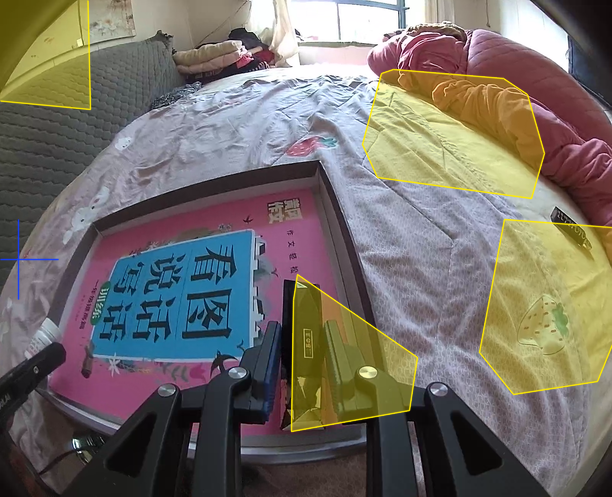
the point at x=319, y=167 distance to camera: 20.8 cm
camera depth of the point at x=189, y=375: 12.8 cm
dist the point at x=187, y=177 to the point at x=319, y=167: 21.0 cm
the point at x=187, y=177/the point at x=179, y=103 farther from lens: the point at x=179, y=103
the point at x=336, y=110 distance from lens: 39.5 cm
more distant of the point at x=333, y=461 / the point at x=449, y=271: the point at x=449, y=271
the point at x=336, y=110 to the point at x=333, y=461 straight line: 52.0 cm
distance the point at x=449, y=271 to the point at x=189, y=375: 20.6 cm
